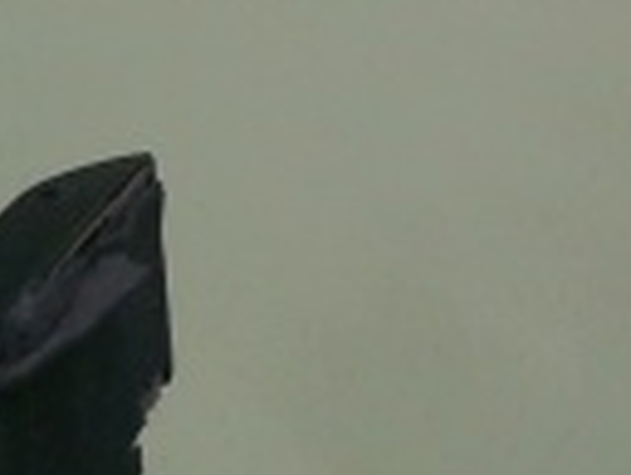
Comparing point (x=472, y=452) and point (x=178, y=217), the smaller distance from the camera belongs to point (x=472, y=452).
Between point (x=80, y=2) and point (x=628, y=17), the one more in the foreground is point (x=628, y=17).
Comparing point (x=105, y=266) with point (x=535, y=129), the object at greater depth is point (x=535, y=129).
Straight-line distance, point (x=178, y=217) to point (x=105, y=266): 6.6 in.
